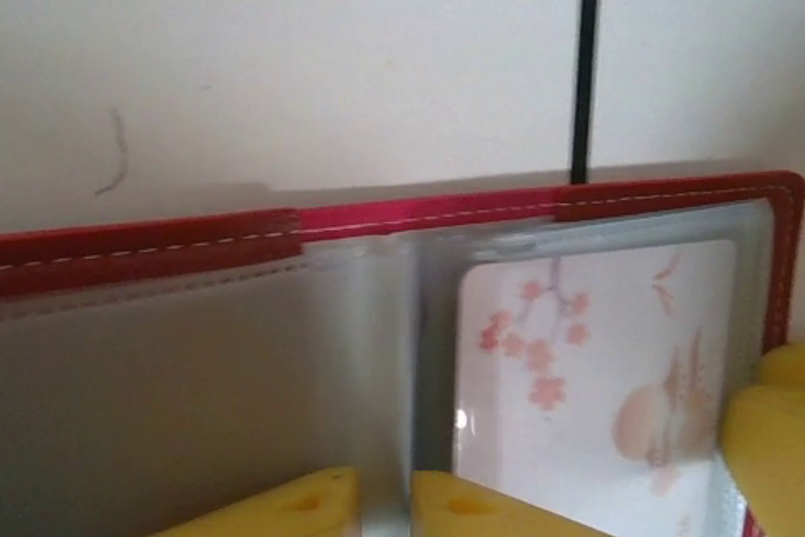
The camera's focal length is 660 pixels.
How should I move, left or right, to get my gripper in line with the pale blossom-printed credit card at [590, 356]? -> Right, no doubt.
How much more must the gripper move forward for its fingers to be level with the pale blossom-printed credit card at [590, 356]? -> About 0.02 m, forward only.
